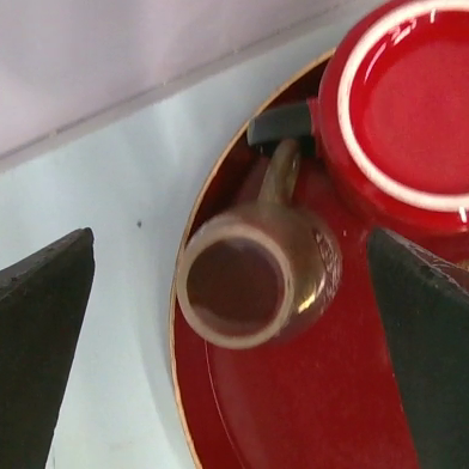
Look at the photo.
### After rotating the image a quarter turn to the right, would the small brown mug at x=260, y=266 sit below or above the glossy red ceramic mug at x=443, y=121?
[1] below
[2] above
2

### If the camera wanted to lean toward the glossy red ceramic mug at x=443, y=121, which way would it lean, right or left?
[1] left
[2] right
2

### Cutting away the image from the bottom up, is the small brown mug at x=260, y=266 gone before the glossy red ceramic mug at x=443, y=121?
[1] yes
[2] no
1

